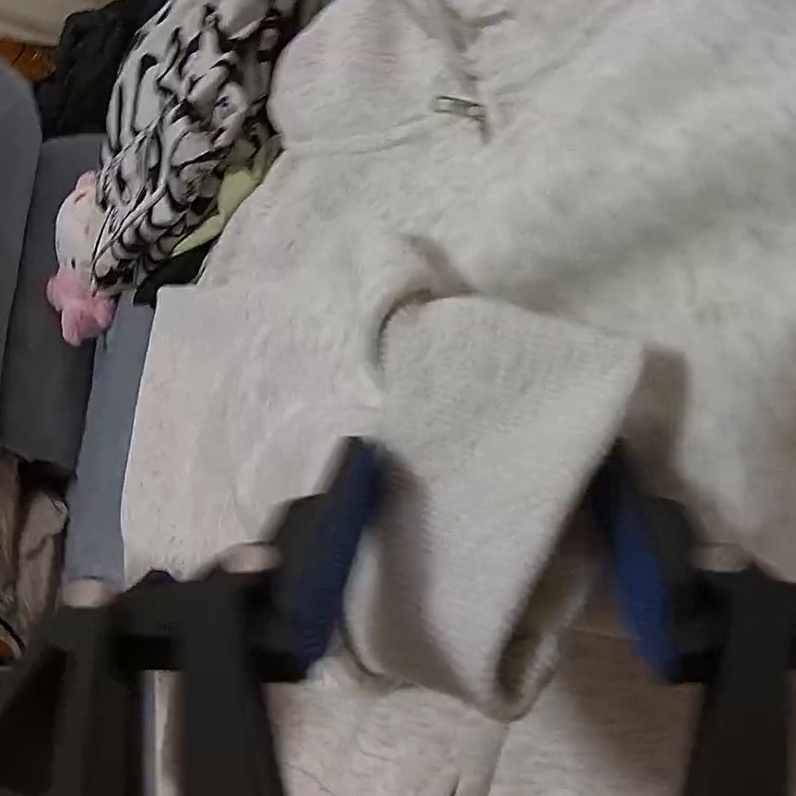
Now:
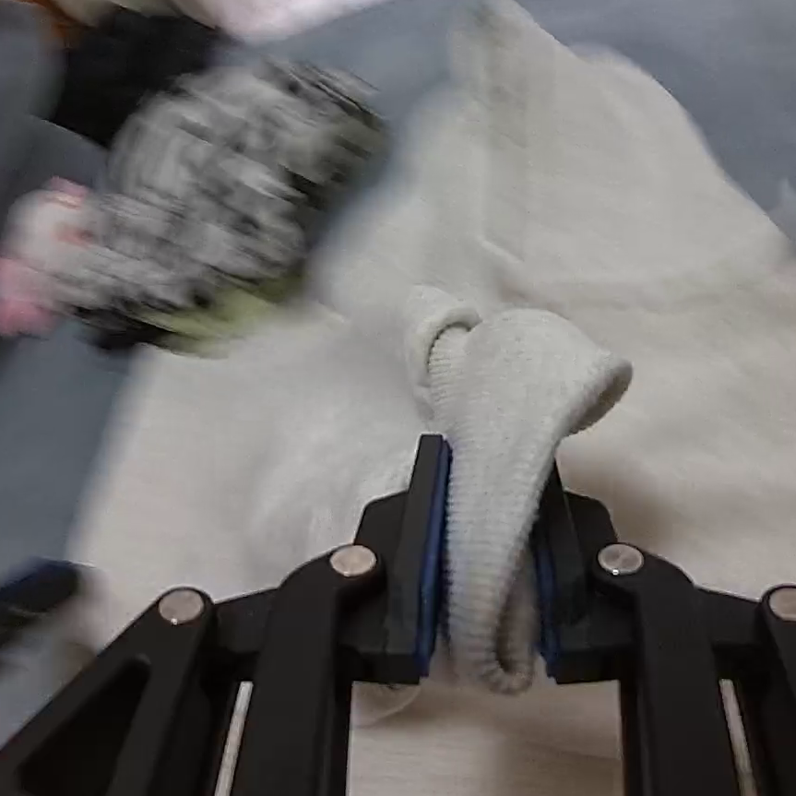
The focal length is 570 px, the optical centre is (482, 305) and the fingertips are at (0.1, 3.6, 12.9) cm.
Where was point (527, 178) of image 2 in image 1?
out of view
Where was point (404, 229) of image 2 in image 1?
[331, 24]
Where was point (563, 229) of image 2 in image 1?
out of view
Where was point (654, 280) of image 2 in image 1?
out of view
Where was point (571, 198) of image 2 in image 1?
out of view
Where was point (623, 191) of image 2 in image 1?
out of view
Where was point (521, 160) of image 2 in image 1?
out of view
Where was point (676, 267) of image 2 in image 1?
out of view
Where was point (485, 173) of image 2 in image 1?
out of view
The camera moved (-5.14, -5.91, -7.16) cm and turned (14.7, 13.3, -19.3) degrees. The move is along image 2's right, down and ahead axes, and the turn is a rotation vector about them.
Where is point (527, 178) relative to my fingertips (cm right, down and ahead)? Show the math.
Match in image 1: out of view, so can't triangulate
Depth ≈ 35.1 cm
Right of the camera ≈ 2.8 cm
Down from the camera ≈ -8.0 cm
From the fingertips = (right, down, depth) - fingertips = (2.8, -8.0, 35.1) - (0.1, 3.6, 12.9) = (2.7, -11.6, 22.2) cm
Is that point where the fingertips would close? no
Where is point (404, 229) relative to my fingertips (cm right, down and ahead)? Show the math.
Match in image 1: (331, 24)
Lens distortion: significant, but it mostly cancels in the depth
With the camera's turn undone = (331, 24) rotated by (-14.7, -13.3, 19.3) degrees = (282, 120)
Disparity in x = 282 - 404 = -122 px
Pixels from centre = 282 - 482 = -200 px
Depth = (focal length · move right - pixels from centre · move ahead) / disparity = (570 · (-5.14) - (-200) · (-7.16)) / (-122) = (-2929.8 - 1432) / (-122) = -4361.8 / (-122) = 35.8 cm
Right of the camera ≈ -5.0 cm
Down from the camera ≈ -4.9 cm
From the fingertips = (right, down, depth) - fingertips = (-5.0, -4.9, 35.8) - (0.1, 3.6, 12.9) = (-5.1, -8.5, 22.9) cm
Is that point where the fingertips would close? no
